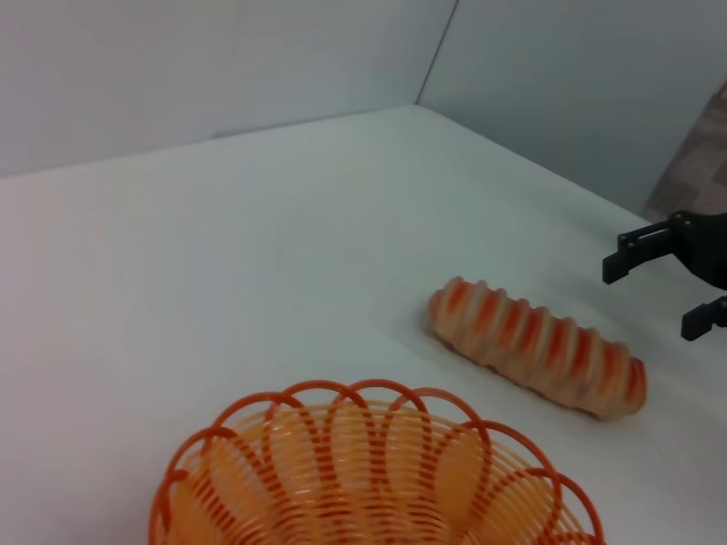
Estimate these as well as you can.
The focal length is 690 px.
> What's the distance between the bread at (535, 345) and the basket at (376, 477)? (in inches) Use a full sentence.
distance from the bread at (535, 345) to the basket at (376, 477) is roughly 6.2 inches
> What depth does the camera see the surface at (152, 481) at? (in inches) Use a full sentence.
Relative to the camera, the surface at (152, 481) sits at a depth of 12.2 inches.
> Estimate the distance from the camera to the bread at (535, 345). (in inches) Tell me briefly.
The depth of the bread at (535, 345) is 17.0 inches.
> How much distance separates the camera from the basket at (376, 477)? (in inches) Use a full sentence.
The distance between the lens and the basket at (376, 477) is 12.8 inches.
